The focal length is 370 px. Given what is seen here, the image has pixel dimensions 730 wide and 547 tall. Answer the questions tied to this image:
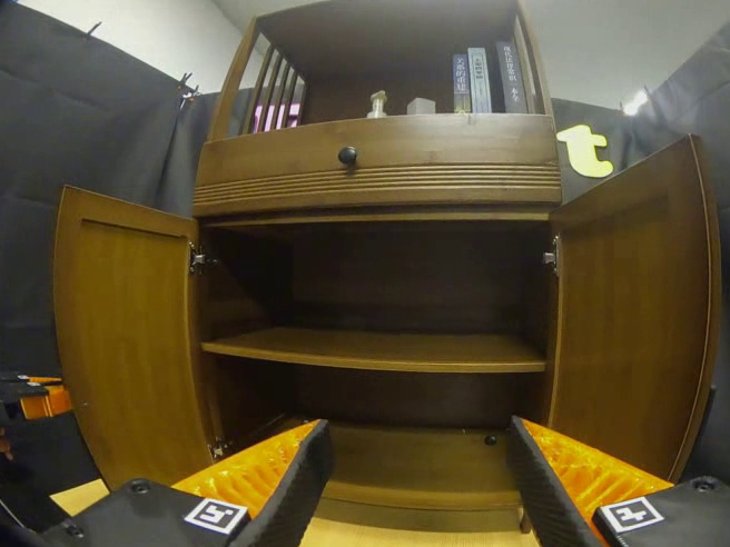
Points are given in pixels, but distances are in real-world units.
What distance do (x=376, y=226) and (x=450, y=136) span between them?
189 millimetres

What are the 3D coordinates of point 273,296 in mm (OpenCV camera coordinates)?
(-212, 59, 803)

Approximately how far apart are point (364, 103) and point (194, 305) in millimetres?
718

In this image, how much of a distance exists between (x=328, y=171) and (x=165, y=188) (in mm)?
1004

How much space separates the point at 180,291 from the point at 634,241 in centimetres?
59.5

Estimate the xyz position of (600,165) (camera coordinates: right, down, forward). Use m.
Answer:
(0.906, -0.496, 1.121)

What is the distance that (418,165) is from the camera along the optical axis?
1.495 ft

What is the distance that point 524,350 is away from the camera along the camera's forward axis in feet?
1.694

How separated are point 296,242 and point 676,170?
0.811 metres

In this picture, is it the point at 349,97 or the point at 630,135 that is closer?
the point at 349,97

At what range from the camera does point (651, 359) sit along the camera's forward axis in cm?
18.5

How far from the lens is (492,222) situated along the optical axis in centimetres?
46.9

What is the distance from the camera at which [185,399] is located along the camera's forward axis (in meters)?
0.519

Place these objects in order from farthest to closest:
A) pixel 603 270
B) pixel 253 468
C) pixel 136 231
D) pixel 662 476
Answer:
1. pixel 136 231
2. pixel 603 270
3. pixel 662 476
4. pixel 253 468

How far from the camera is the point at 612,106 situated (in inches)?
45.08

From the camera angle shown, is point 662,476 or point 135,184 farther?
point 135,184

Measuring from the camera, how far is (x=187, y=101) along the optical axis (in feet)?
3.888

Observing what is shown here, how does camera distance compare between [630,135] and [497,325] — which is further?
[630,135]

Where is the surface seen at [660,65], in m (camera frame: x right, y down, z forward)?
(1.179, -1.024, 0.850)

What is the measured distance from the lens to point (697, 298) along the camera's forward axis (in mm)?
138

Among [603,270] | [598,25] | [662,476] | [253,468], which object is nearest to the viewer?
[253,468]

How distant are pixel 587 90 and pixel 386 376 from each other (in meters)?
1.580

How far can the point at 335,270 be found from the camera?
85.7 cm
